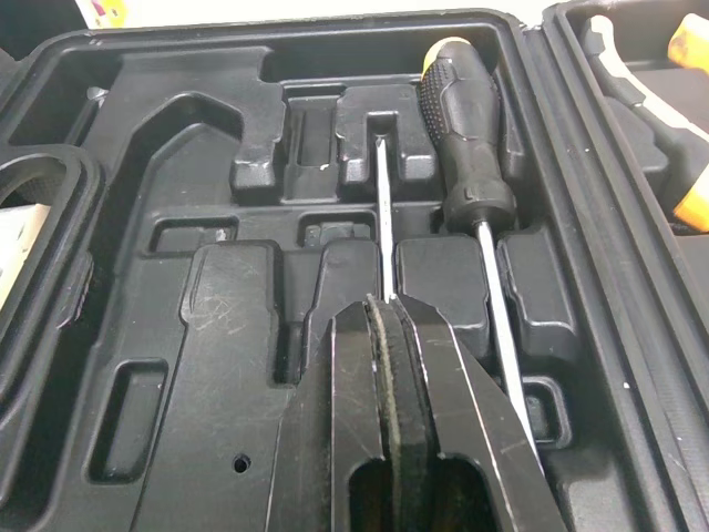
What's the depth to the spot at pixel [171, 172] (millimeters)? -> 158mm.
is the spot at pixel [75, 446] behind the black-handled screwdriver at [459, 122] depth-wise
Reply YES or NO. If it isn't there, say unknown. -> NO.
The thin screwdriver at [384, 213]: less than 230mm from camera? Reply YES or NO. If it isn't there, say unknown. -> YES.
